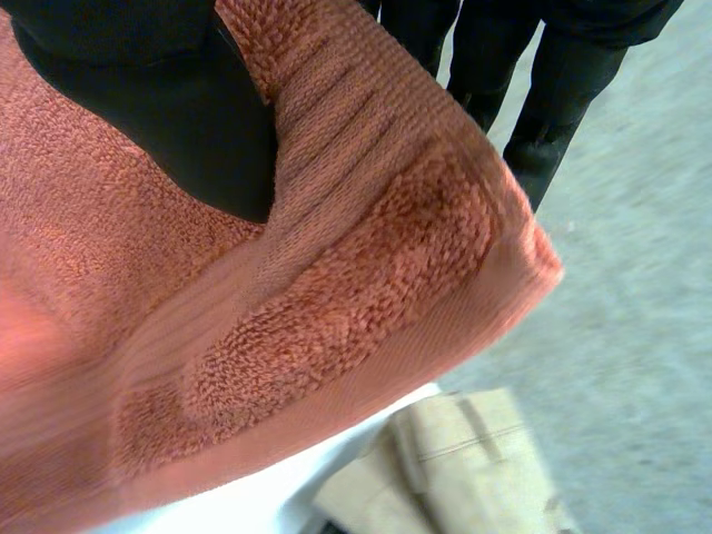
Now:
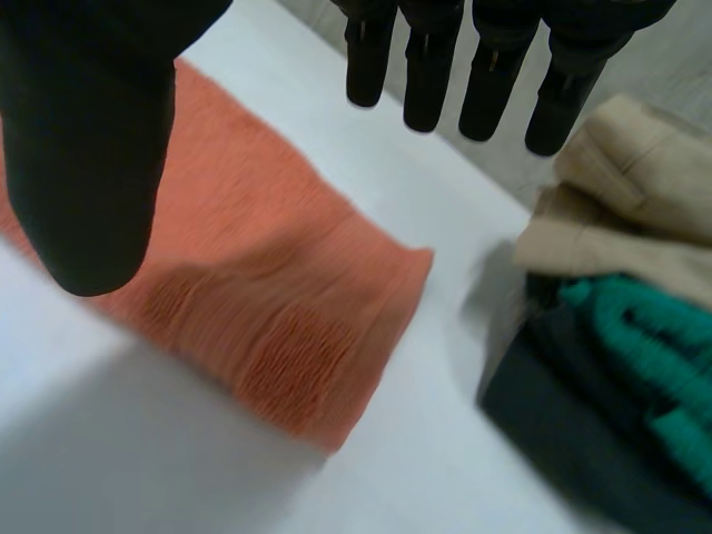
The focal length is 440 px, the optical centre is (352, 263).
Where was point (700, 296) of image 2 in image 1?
out of view
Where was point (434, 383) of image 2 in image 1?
out of view
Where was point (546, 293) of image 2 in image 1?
[339, 531]
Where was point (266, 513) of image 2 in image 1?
out of view
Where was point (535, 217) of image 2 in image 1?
[363, 455]
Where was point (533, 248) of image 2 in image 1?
[334, 495]
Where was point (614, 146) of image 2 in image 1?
[417, 439]
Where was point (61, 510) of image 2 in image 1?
out of view
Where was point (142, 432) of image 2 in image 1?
out of view
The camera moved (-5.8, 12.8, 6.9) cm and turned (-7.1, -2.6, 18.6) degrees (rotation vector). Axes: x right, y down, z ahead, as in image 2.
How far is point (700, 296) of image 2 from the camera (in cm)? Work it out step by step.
Match in image 1: out of view, so can't triangulate
Depth ≈ 21.8 cm
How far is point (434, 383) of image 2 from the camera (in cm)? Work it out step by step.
Match in image 1: out of view, so can't triangulate
Depth ≈ 25.5 cm
